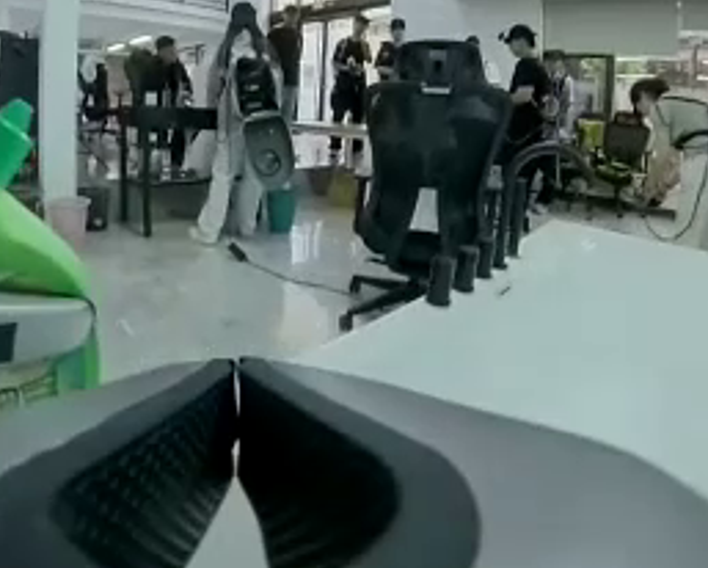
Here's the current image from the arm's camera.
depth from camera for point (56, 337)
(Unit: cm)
roughly 17cm
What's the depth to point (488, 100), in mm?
roughly 1356mm
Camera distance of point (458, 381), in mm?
roughly 629mm
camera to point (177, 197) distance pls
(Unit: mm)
roughly 2974mm
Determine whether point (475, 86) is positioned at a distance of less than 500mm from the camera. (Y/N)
N
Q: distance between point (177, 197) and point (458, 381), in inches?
roughly 114in
